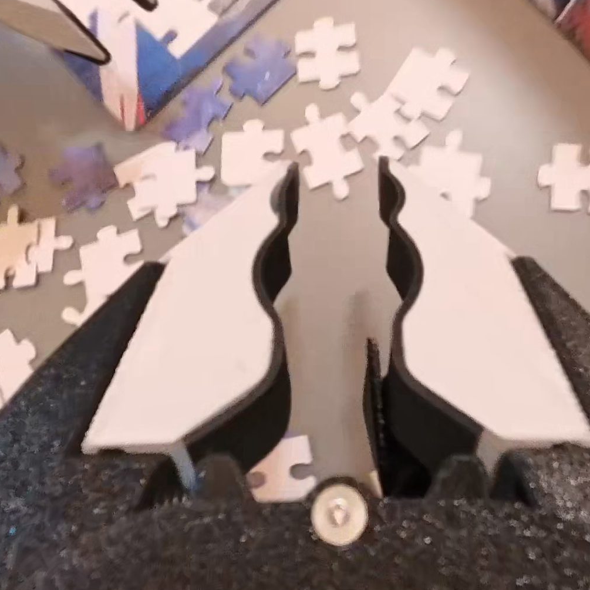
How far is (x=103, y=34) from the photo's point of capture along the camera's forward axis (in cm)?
25.4

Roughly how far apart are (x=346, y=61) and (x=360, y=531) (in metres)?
0.222

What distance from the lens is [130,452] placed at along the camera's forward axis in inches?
2.74

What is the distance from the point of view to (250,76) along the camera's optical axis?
234mm

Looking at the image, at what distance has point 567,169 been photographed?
7.69 inches

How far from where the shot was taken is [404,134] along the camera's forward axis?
0.700 ft

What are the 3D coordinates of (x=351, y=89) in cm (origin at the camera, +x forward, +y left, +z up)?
(22.2, -3.0, 10.6)

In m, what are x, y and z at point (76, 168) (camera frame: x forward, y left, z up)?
(0.253, 0.111, 0.070)

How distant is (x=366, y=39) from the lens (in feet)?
0.723

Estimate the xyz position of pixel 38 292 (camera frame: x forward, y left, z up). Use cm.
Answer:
(25.4, 12.4, 0.7)

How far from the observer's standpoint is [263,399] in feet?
0.242

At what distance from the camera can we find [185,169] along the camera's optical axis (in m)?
0.239

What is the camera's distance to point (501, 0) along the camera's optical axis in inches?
8.07

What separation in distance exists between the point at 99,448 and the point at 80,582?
0.018 m
